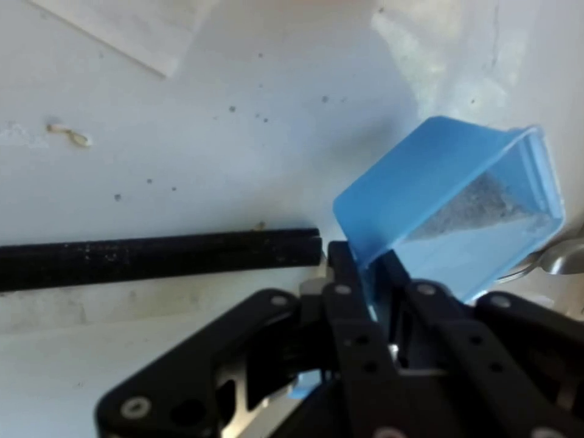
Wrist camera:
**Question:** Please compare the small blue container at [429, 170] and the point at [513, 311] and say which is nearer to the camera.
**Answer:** Closer: the point at [513, 311]

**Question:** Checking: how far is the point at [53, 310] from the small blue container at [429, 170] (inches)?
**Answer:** Just about 6.3 inches.

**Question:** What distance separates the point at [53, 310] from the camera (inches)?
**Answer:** Roughly 7.3 inches from the viewpoint.

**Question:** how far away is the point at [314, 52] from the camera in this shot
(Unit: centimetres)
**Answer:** The depth is 16.3 centimetres.

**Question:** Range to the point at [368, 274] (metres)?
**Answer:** 0.157 metres or so.

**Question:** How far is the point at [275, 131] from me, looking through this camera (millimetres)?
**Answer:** Looks like 177 millimetres.

